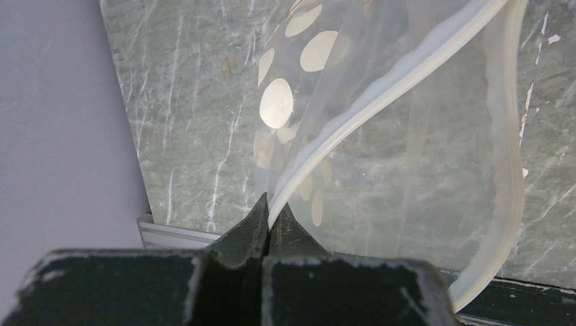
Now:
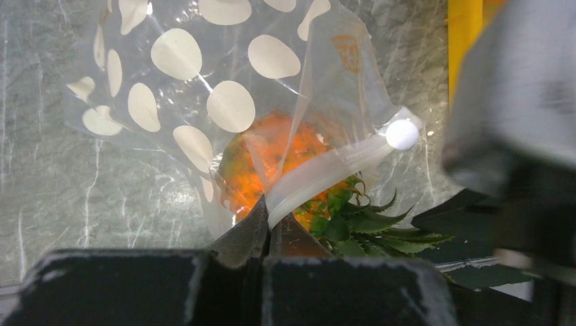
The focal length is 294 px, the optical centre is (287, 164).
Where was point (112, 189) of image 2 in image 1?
[238, 168]
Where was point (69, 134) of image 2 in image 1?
[212, 115]
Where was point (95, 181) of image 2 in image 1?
[226, 158]
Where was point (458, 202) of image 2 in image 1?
moved
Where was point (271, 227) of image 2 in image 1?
on the gripper
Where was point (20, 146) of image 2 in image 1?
[178, 119]
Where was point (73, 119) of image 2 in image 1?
[217, 103]
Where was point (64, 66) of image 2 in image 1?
[216, 55]
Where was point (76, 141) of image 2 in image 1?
[216, 122]
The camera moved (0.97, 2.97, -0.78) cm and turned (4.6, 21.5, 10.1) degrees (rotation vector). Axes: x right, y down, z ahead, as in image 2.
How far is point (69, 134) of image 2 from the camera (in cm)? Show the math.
Same point in image 1: (212, 115)
Lens distortion: small
With the camera's turn undone = (212, 115) rotated by (-4.6, -21.5, -10.1) degrees = (69, 159)
Parallax in y = 159 − 134 = 25 px
Pixels from centre = 159 − 164 = -5 px
Depth = (focal length × move down − pixels from centre × move ahead) / parallax = (294 × 2.97 − (-5) × (-0.78)) / 25 = (873.18 − 3.9) / 25 = 869.28 / 25 = 34.8 cm
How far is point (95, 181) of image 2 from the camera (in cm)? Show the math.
Same point in image 1: (226, 158)
Lens distortion: small
With the camera's turn undone = (226, 158) rotated by (-4.6, -21.5, -10.1) degrees = (97, 206)
Parallax in y = 206 − 181 = 25 px
Pixels from centre = 206 − 164 = 42 px
Depth = (focal length × move down − pixels from centre × move ahead) / parallax = (294 × 2.97 − 42 × (-0.78)) / 25 = (873.18 − (-32.76)) / 25 = 905.94 / 25 = 36.2 cm
